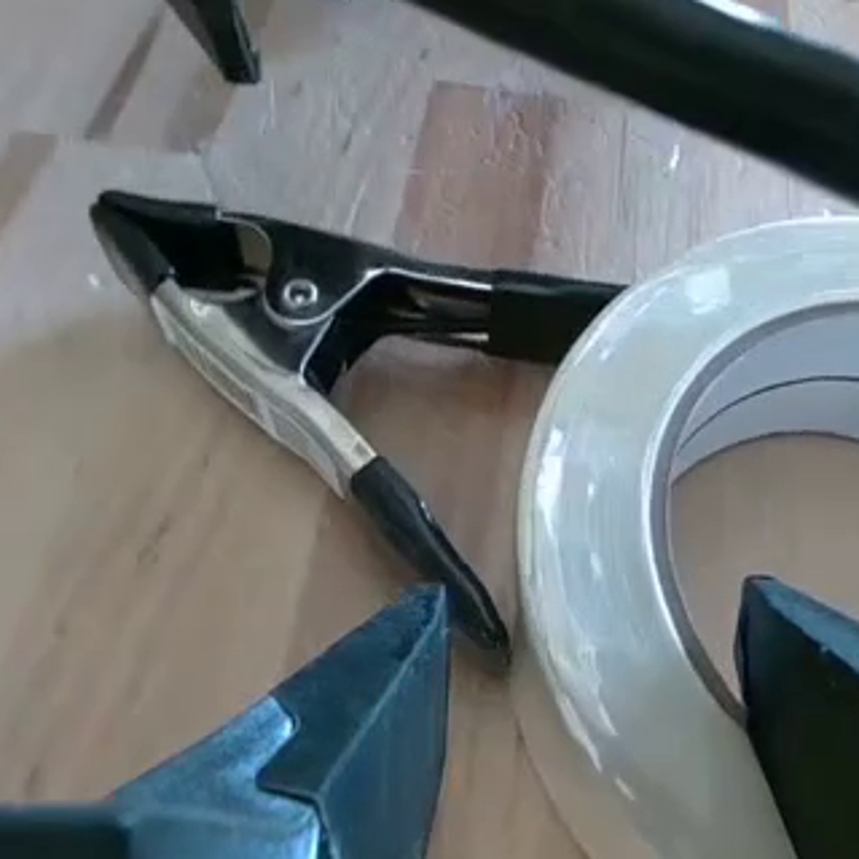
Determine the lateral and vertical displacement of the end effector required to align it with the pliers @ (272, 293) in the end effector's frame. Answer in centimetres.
left by 4.7 / up by 3.5

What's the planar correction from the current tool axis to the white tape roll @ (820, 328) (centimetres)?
right by 3.1 / up by 3.2

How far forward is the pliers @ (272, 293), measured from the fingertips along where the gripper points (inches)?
1.4

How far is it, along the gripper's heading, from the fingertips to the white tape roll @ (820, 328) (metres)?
0.023

